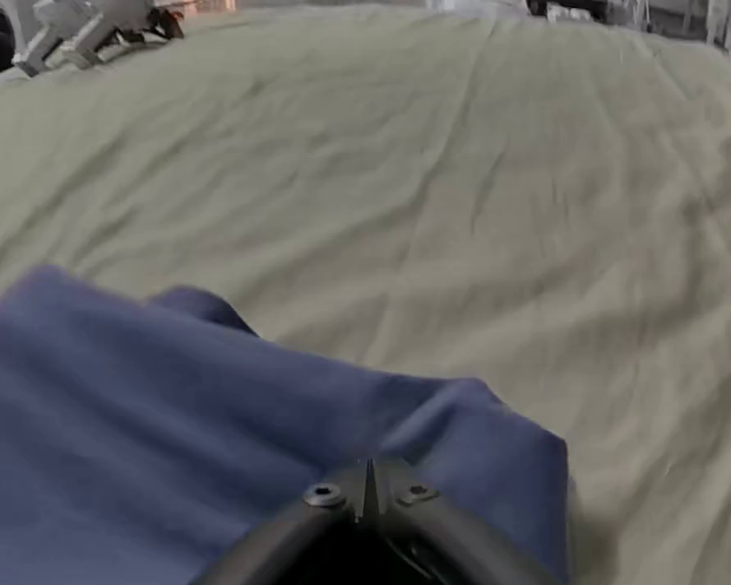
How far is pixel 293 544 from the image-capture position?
71 millimetres

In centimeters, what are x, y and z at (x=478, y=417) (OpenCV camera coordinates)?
(3.6, 4.0, 14.4)

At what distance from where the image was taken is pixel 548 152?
32.5 cm

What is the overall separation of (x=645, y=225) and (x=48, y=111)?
666mm

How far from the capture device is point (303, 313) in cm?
21.3

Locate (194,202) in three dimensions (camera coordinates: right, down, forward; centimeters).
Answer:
(-11.2, -5.7, 28.8)

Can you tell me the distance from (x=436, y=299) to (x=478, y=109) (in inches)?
9.86

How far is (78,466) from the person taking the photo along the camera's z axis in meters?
0.136

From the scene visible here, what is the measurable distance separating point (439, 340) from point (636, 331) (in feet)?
0.310

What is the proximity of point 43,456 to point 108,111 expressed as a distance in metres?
0.445

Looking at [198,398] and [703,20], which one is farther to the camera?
[703,20]

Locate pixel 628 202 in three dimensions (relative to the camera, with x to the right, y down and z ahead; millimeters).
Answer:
(174, -57, 274)

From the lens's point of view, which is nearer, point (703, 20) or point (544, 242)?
point (544, 242)

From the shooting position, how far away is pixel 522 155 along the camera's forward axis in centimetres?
32.2

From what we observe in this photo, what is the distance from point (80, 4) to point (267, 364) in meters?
1.029

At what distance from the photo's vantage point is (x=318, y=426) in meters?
0.146

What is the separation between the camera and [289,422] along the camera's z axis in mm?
147

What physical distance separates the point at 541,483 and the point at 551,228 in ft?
0.548

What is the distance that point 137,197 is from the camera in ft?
0.977

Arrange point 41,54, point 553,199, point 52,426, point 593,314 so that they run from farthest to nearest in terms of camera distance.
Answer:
point 41,54 > point 553,199 > point 593,314 > point 52,426

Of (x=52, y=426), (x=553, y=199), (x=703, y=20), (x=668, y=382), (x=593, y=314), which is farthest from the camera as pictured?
(x=703, y=20)

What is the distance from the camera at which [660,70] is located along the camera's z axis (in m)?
0.528

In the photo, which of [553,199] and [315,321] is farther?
[553,199]
